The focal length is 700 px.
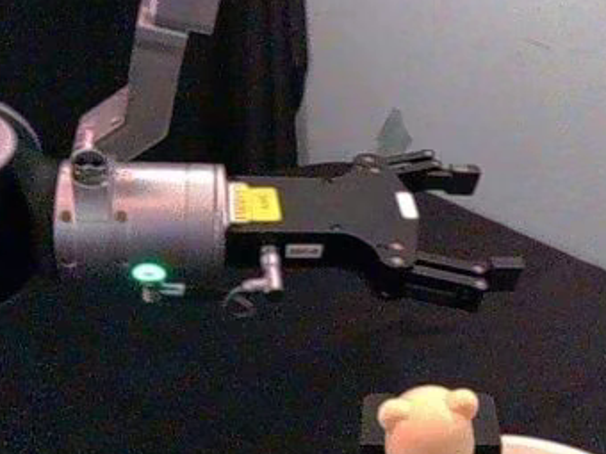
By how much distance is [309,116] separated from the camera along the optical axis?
3.286ft

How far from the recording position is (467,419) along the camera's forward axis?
0.447 ft

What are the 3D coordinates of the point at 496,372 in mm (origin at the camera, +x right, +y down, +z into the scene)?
(127, 96, 455)

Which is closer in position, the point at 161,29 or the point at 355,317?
the point at 161,29

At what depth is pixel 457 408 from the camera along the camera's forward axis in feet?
0.442

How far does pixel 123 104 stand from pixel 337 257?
0.126 metres

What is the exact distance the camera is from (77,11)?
895 mm

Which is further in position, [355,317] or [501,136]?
[501,136]

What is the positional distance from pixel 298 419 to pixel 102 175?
19.0 centimetres

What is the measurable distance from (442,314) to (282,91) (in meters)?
0.533

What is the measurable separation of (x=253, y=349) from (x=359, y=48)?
0.486m

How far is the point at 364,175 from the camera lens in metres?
0.380

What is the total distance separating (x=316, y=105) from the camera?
0.976m

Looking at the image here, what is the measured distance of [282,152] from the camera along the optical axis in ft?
3.343

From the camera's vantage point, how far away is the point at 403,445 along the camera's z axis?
0.439ft

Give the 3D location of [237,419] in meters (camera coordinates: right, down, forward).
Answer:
(-0.037, 0.112, 0.424)

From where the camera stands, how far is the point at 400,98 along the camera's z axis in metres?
0.807

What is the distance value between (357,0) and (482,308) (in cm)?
46.4

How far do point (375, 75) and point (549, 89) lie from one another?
0.274 m

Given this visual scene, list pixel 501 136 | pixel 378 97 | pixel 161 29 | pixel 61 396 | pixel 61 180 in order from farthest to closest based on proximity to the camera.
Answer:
pixel 378 97
pixel 501 136
pixel 61 396
pixel 61 180
pixel 161 29

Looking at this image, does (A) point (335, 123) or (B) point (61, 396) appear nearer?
(B) point (61, 396)

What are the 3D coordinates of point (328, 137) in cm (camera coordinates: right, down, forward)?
(3.7, -12.3, 96.4)

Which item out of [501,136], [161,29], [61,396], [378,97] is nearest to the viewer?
[161,29]
